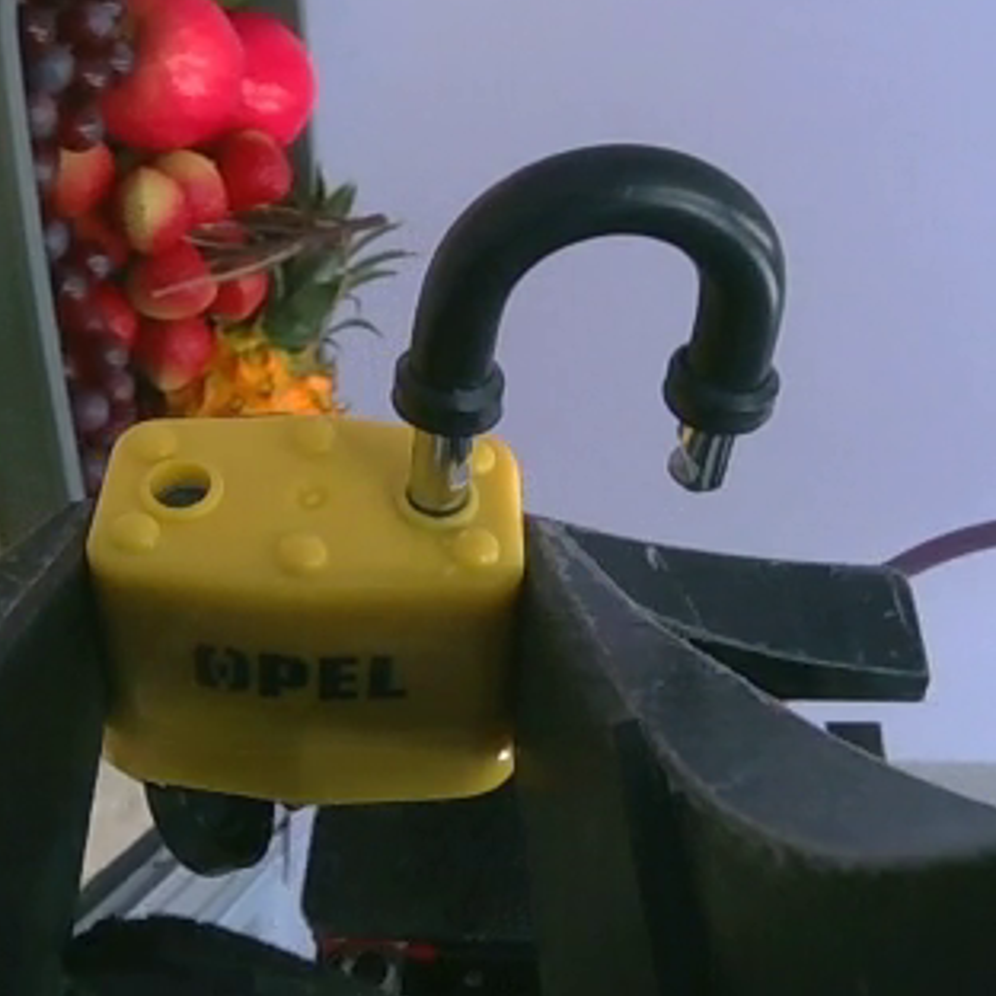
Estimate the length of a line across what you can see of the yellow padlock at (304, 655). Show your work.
True size ≈ 4.2 cm
Endpoints: (304, 419), (304, 802)
Size in the image = 802 − 419 = 383 px
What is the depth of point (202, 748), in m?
0.134
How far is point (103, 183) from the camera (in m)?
0.549
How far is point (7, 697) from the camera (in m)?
0.095
